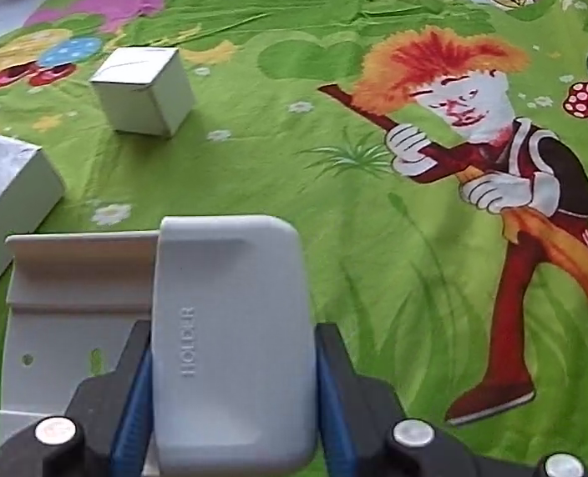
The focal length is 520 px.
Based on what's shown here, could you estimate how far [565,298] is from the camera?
20.9 cm

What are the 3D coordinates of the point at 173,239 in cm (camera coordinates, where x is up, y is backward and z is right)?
(0.0, -11.5, -2.7)

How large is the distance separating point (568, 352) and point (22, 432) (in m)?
0.204

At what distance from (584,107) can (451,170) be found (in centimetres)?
11.7

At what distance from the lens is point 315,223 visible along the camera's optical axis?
24.3cm

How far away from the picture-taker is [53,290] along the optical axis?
132mm

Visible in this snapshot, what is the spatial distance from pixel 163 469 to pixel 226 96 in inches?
9.81

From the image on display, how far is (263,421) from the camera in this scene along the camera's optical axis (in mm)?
99

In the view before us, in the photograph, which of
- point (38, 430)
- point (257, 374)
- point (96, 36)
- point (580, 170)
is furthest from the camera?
point (96, 36)

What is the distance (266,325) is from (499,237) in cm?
16.1

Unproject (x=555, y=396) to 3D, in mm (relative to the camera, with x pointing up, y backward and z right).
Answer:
(-66, -184, 108)

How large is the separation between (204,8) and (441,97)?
0.199 meters

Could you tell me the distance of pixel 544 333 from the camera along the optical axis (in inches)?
7.90

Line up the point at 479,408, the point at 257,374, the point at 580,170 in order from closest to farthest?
the point at 257,374
the point at 479,408
the point at 580,170

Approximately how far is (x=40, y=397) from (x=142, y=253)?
0.159 ft

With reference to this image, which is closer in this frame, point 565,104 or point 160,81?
point 160,81

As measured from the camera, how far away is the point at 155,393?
0.101 m

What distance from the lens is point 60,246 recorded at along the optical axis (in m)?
0.131

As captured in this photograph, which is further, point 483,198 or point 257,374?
point 483,198

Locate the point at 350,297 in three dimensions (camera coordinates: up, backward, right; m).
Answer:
(-0.025, -0.219, 0.024)

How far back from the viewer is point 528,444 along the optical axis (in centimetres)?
17.4

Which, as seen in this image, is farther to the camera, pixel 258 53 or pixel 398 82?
pixel 258 53

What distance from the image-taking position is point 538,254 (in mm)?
224
